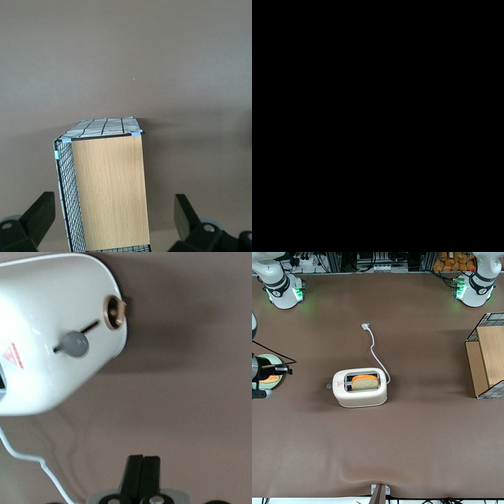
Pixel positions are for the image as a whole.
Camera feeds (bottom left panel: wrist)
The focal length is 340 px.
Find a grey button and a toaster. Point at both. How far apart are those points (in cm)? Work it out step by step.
Grey button: pixel (75, 345), depth ≈ 28.5 cm
Toaster: pixel (33, 324), depth ≈ 27.3 cm
Offset across the image ≈ 3.6 cm
Depth offset = 28.5 − 27.3 = 1.2 cm
Distance = √(offset across the image² + depth offset²) = √(3.6² + 1.2²) = 3.8 cm
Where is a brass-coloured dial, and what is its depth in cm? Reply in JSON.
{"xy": [114, 312], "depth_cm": 37.3}
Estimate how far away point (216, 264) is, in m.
0.36
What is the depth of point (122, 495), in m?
0.12
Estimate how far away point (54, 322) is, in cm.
28.8
